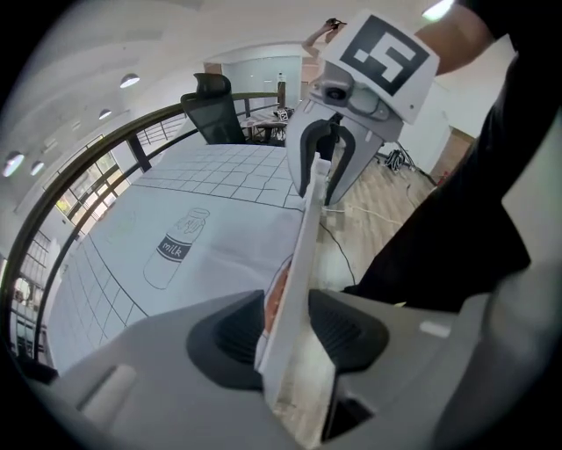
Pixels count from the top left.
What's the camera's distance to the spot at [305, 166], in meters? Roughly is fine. 0.14 m
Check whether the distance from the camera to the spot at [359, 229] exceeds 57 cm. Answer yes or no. yes
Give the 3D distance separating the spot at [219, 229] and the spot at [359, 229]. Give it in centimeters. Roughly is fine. 128 cm
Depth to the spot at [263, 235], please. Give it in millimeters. 243 mm
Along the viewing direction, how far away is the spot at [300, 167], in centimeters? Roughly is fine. 14 cm
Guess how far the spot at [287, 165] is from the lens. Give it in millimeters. 414 mm
